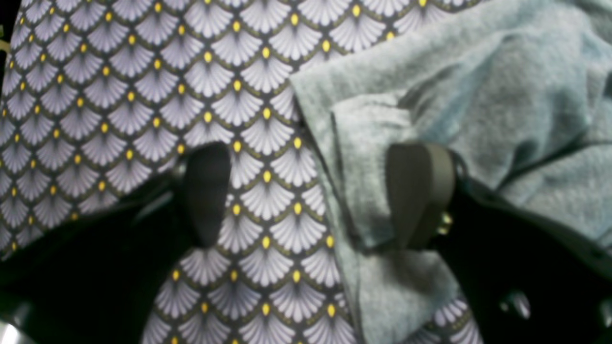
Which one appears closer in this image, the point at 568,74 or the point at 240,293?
the point at 568,74

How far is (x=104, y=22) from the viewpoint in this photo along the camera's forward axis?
18.3 cm

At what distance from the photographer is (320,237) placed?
153 millimetres

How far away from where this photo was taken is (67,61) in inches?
7.30

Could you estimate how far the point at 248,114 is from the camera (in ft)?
0.54

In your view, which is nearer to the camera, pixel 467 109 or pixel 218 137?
pixel 467 109

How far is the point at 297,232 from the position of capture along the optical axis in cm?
15.5

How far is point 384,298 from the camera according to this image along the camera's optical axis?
0.460ft

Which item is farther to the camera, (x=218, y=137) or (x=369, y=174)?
(x=218, y=137)

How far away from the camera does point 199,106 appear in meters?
0.17

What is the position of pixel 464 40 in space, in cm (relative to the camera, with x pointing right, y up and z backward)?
(8.8, 7.6, -14.7)

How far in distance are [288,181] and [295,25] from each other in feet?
0.33

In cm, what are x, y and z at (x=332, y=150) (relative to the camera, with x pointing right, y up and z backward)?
(1.3, 1.4, -15.6)

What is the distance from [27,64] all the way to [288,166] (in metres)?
0.22

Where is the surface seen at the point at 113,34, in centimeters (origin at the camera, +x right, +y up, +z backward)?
(-14.0, 9.9, -18.1)

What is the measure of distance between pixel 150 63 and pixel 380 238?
188 millimetres

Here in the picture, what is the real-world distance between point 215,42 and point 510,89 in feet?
0.56

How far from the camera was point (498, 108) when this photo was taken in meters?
0.13

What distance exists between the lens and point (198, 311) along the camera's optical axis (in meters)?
0.16

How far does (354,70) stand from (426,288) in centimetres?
12.8
